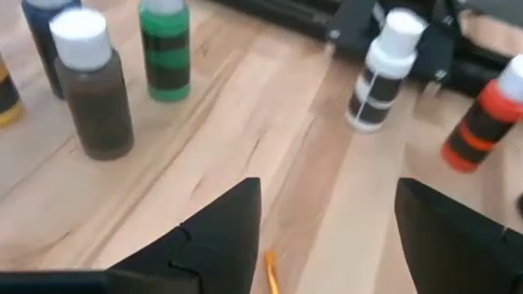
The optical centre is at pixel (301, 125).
> what's the x/y/z offset of the bigger green bottle from the fingertips in inches? camera axes: x right, y down, z forward
(-4.0, -3.7, 5.7)
